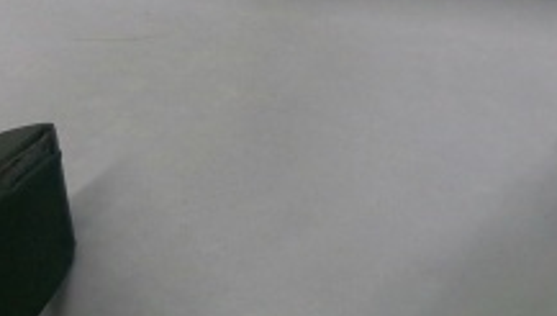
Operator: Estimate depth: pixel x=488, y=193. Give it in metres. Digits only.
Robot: 0.098
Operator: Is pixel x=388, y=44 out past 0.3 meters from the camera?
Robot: no
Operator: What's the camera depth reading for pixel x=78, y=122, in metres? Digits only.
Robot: 0.107
